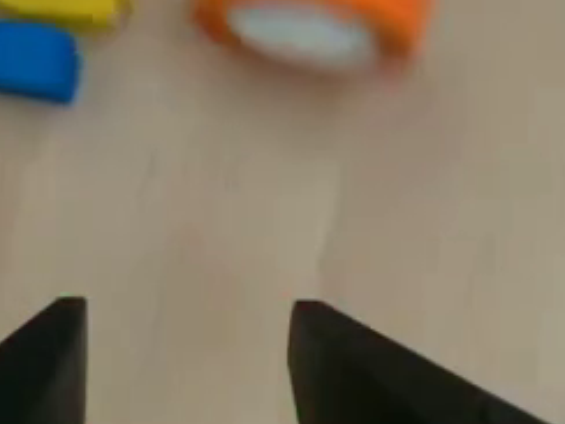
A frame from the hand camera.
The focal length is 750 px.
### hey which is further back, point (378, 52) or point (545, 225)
point (545, 225)

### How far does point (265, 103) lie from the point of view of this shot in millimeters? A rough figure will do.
246mm

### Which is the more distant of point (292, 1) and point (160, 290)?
point (160, 290)

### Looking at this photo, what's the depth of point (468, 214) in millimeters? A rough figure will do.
260mm

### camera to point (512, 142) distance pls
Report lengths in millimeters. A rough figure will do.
264mm

